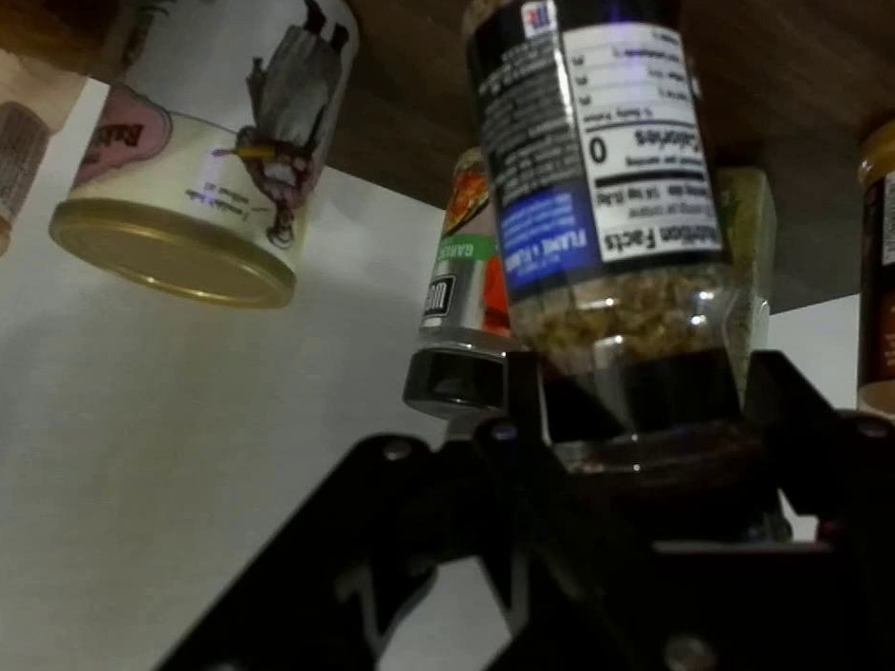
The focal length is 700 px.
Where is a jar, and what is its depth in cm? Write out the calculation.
Location: (613, 240)
Edge pixels: (499, 241), (714, 203)
Apparent span = √((714 − 499)² + (241 − 203)²) = 218 px
Actual span ≈ 4.5 cm
Depth = focal length × actual span ÷ apparent span = 700 × 4.5 ÷ 218 = 14.4 cm
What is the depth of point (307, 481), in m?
0.430
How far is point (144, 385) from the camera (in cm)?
39.4
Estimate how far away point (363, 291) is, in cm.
46.6
